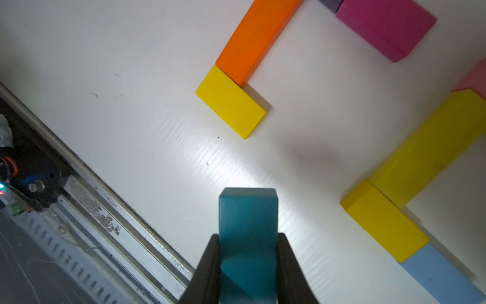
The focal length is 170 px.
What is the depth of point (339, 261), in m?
0.16
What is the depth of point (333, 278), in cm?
16.6
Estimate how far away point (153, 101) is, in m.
0.17
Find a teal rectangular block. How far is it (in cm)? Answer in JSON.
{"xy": [248, 223], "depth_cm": 8.1}
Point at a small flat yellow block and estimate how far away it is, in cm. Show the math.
Position in the image: (231, 101)
Endpoints: (204, 78), (256, 126)
Size in pixels = √((256 - 204)² + (126 - 78)²) = 71 px
Actual size ≈ 6.1 cm
Distance = focal length × actual size / size in pixels = 170 × 6.1 / 71 = 14.6 cm
